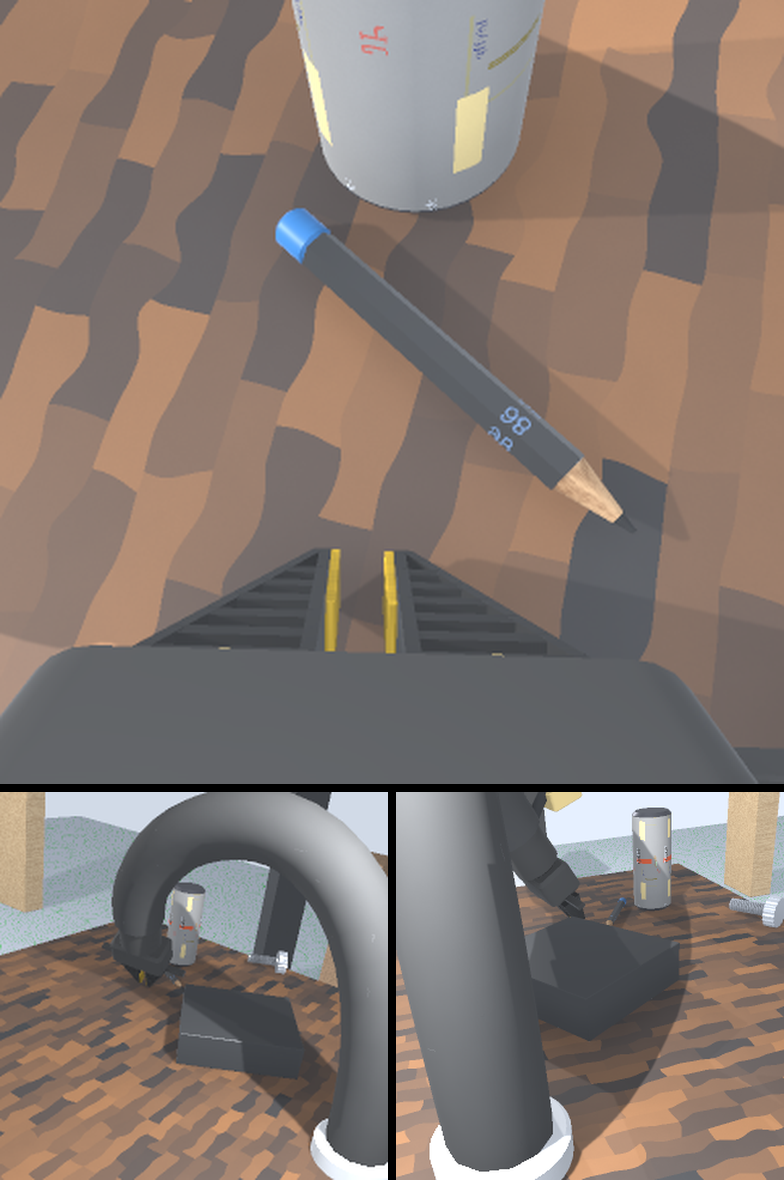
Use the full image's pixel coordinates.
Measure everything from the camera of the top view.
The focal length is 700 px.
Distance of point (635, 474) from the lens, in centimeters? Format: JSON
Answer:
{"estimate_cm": 16.0}
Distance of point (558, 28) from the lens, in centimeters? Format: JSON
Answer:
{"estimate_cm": 20.4}
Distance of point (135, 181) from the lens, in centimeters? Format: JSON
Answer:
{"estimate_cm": 19.4}
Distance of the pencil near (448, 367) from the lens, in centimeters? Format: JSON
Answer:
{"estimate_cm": 15.9}
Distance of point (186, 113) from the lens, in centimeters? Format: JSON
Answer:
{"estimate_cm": 20.1}
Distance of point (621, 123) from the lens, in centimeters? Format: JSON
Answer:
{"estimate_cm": 19.2}
